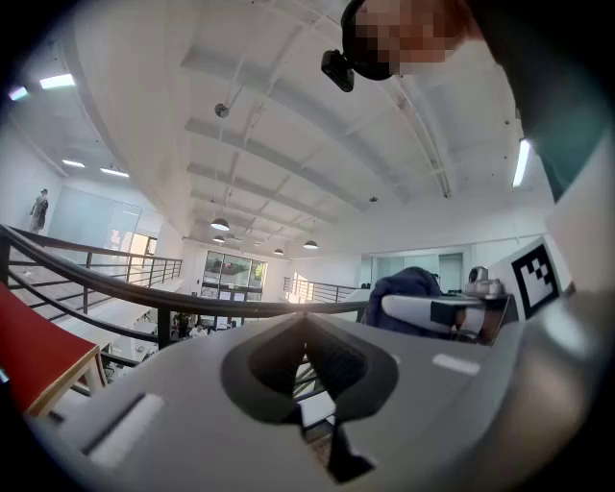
- Checking: how far is the spot at (347, 195) from my camera right now?
[a] 6.21 m
[b] 4.08 m
- b
- Which is the closer of the two, the spot at (310, 114) or the spot at (191, 264)?
[a] the spot at (310, 114)
[b] the spot at (191, 264)
- a
- camera to the spot at (285, 226) distance pls
[a] 48.42 m
[b] 6.44 m
[c] 24.71 m
[d] 12.61 m
- b
- what is distance of the spot at (248, 226) to the camera
[a] 6.35 m
[b] 4.53 m
[c] 8.89 m
[d] 3.23 m
- a
